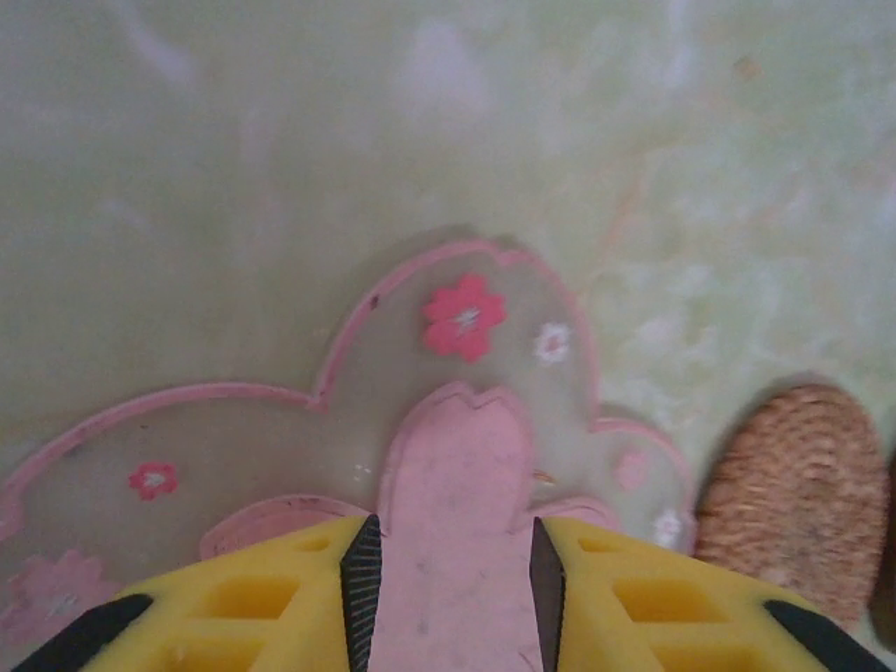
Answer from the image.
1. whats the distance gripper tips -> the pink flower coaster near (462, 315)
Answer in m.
roughly 0.039 m
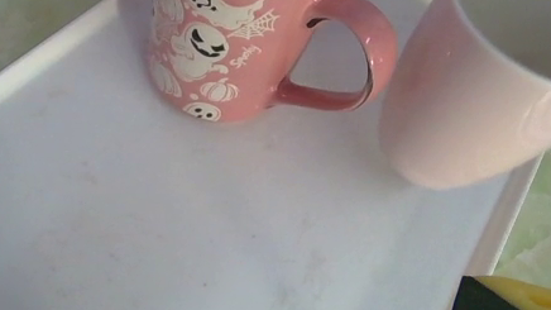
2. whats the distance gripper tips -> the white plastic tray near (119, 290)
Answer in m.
roughly 0.156 m
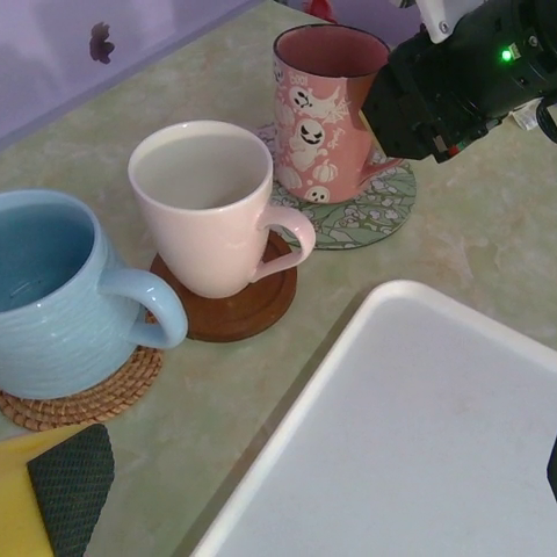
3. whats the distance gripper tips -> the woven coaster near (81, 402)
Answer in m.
roughly 0.243 m
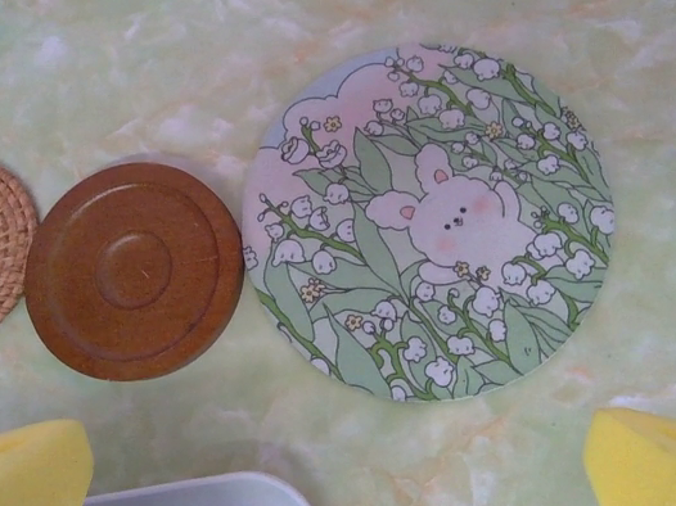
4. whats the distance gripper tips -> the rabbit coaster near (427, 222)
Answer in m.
roughly 0.164 m
